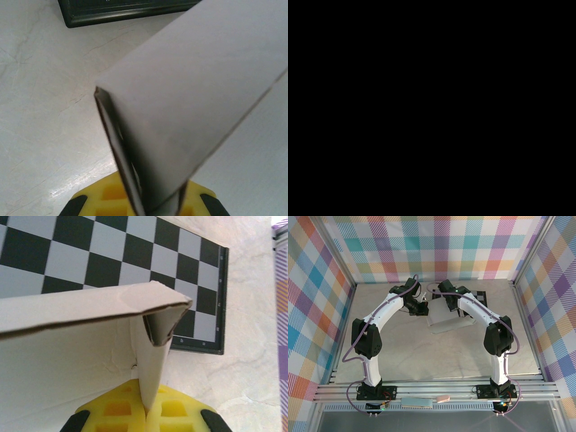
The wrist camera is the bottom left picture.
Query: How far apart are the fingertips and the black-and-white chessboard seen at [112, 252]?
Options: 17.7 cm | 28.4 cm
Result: 17.7 cm
